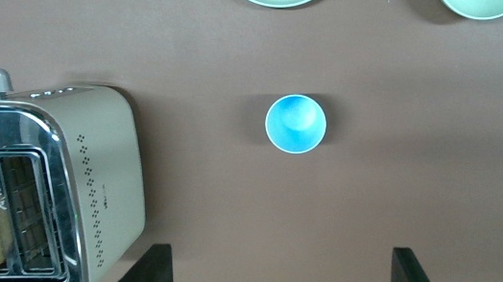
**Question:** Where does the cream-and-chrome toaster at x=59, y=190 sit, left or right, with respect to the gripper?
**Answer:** Left, as far as I can tell.

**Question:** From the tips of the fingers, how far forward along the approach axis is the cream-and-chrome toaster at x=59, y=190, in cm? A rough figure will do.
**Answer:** 24 cm forward.

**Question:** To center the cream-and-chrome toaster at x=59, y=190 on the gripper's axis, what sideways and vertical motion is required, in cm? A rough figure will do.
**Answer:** Shift 26 cm left and 3 cm down.

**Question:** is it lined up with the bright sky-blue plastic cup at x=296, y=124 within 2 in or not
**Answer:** yes

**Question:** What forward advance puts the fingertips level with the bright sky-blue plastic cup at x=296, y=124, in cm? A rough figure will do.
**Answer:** 39 cm ahead.

